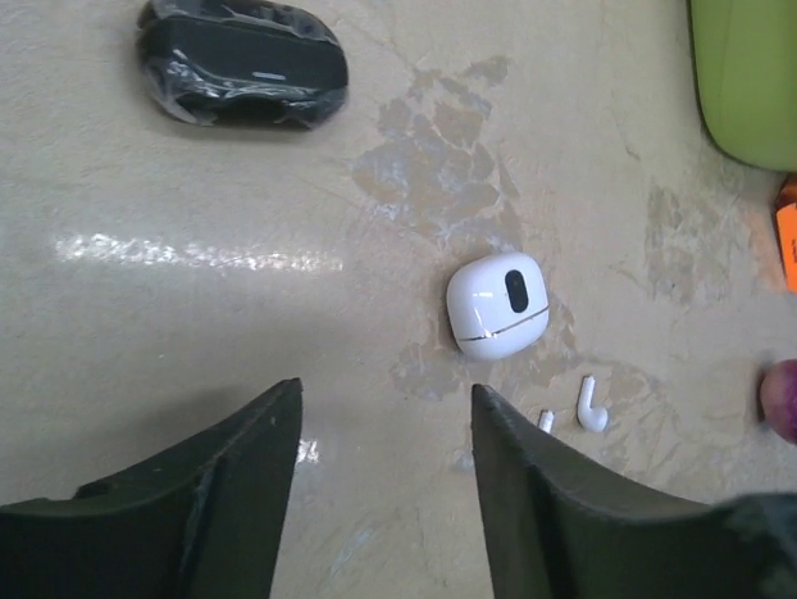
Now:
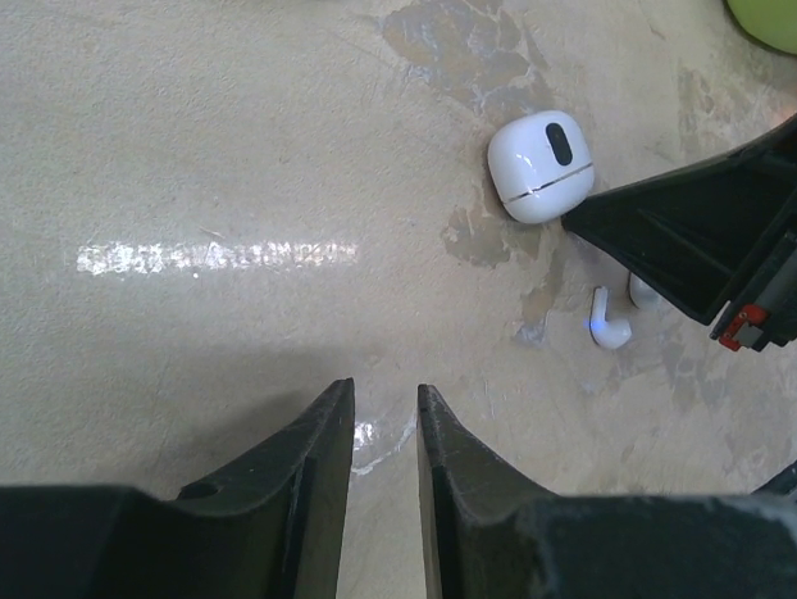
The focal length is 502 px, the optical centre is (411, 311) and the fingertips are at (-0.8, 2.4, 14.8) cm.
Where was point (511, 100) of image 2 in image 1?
[477, 231]
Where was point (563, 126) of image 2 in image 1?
[523, 272]
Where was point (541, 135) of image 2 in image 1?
[500, 283]
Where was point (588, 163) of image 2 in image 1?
[543, 308]
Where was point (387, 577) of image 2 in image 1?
out of view
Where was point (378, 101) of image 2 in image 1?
[340, 242]
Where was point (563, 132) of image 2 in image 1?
[522, 279]
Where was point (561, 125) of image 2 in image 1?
[522, 271]
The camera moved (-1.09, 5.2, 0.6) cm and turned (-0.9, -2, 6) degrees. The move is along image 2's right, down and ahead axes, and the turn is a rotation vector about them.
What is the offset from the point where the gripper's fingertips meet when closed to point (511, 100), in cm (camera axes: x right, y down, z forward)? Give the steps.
Match in image 1: (477, 231)
Lens distortion: small
Without the rotation = (477, 231) rotated by (0.9, 2, -6) degrees = (486, 215)
Disparity in y = 215 - 100 = 115 px
Pixels from centre = 215 - 311 = -96 px
Depth = (focal length * move down - pixels from centre * move ahead) / disparity = (502 * 5.2 - (-96) * 0.6) / 115 = (2610.4 - (-57.6)) / 115 = 2668 / 115 = 23.2 cm
Right of the camera = (x - centre x) * depth / focal length = (511 - 411) * 23.2 / 502 = 4.6 cm
Down from the camera = (y - centre y) * depth / focal length = (100 - 311) * 23.2 / 502 = -9.8 cm
From the fingertips = (right, down, depth) - fingertips = (4.6, -9.8, 23.2) - (-0.8, 2.4, 14.8) = (5.4, -12.2, 8.4) cm
Between the fingers? no
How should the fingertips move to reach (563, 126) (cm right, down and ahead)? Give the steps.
Match in image 1: (523, 272)
Lens distortion: small
Without the rotation = (523, 272) rotated by (0.9, 2, -6) degrees = (537, 251)
Disparity in y = 251 - 126 = 125 px
Pixels from centre = 251 - 311 = -60 px
Depth = (focal length * move down - pixels from centre * move ahead) / disparity = (502 * 5.2 - (-60) * 0.6) / 125 = (2610.4 - (-36)) / 125 = 2646.4 / 125 = 21.2 cm
Right of the camera = (x - centre x) * depth / focal length = (563 - 411) * 21.2 / 502 = 6.4 cm
Down from the camera = (y - centre y) * depth / focal length = (126 - 311) * 21.2 / 502 = -7.8 cm
From the fingertips = (right, down, depth) - fingertips = (6.4, -7.8, 21.2) - (-0.8, 2.4, 14.8) = (7.2, -10.2, 6.4) cm
Between the fingers? no
